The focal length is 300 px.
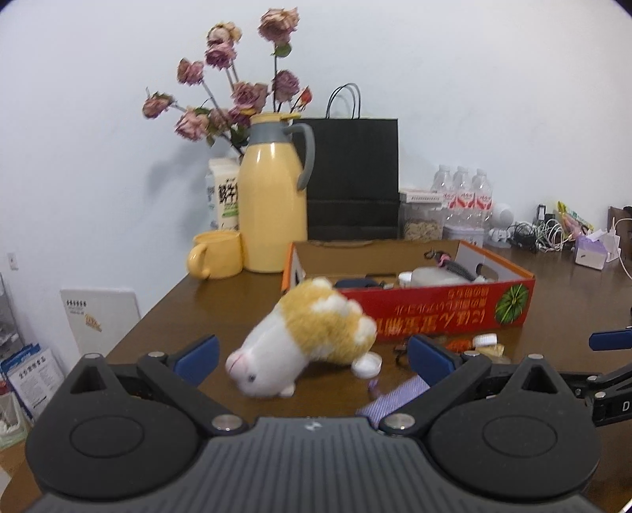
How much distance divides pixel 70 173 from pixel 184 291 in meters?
0.779

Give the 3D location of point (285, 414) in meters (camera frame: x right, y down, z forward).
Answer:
(-0.024, 0.126, 0.225)

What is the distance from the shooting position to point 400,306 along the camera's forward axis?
0.306m

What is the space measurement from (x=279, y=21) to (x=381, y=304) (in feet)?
1.605

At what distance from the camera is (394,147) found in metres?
0.635

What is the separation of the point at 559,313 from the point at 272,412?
44.7cm

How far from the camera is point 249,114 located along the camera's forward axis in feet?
1.749

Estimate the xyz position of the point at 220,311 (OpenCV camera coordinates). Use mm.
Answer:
(-137, 70, 415)

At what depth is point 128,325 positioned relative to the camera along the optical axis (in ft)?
2.954

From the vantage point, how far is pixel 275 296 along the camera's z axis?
465 millimetres

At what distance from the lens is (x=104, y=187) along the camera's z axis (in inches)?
30.13

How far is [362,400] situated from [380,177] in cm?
54.4

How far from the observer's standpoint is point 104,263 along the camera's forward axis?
2.755ft

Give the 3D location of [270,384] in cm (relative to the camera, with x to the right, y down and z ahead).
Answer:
(-3.6, 10.0, 22.9)

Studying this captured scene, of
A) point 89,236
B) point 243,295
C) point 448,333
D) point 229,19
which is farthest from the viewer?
point 89,236

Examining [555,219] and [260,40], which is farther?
[555,219]

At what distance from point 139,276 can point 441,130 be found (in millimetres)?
1036

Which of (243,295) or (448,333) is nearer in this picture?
(448,333)

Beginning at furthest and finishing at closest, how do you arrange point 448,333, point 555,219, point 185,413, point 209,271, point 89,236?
point 89,236 > point 555,219 > point 209,271 > point 448,333 > point 185,413

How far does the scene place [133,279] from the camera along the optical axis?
33.73 inches

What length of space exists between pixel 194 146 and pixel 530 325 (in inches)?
34.41

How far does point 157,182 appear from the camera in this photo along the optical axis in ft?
2.524

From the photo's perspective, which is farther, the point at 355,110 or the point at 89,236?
the point at 89,236
